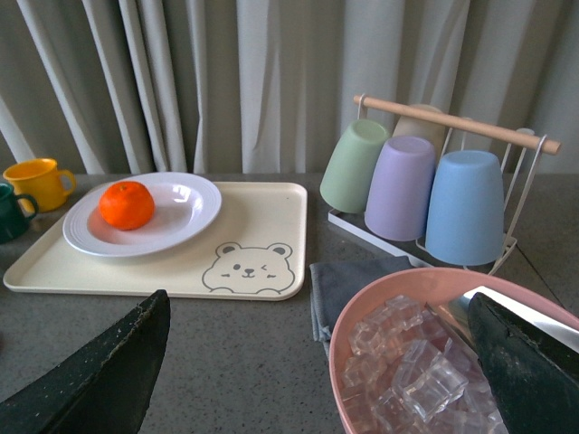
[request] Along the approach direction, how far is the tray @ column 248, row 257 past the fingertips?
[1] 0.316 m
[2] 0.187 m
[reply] [1] 0.316 m
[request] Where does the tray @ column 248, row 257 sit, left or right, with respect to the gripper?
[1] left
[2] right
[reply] [1] left
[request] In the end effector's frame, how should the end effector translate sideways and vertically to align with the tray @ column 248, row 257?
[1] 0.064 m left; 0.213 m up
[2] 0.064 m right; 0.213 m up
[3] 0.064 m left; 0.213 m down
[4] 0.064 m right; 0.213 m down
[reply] [3] 0.064 m left; 0.213 m down
